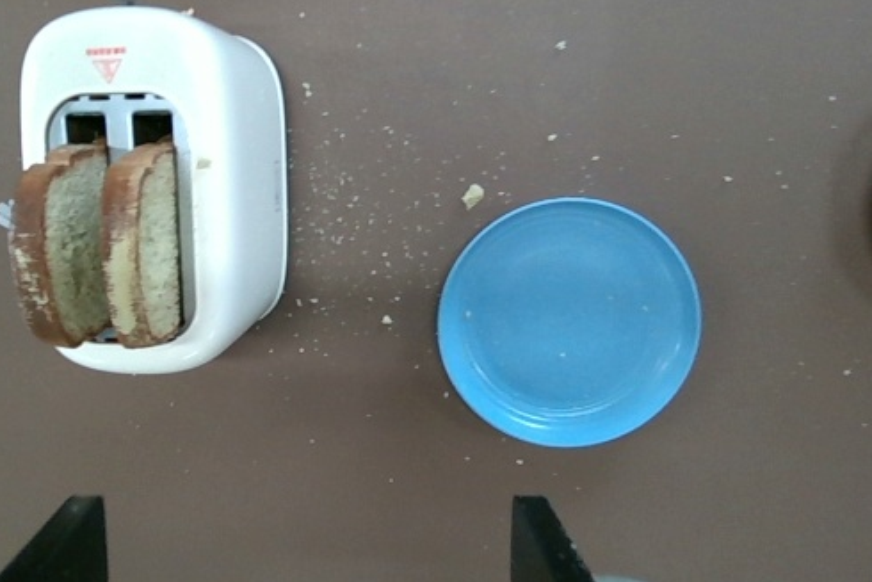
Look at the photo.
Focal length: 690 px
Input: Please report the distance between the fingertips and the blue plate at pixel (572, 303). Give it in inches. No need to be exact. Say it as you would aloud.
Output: Seventeen inches.
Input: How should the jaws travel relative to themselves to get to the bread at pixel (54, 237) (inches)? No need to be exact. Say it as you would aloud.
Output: Left: six inches / up: two inches / forward: eight inches.
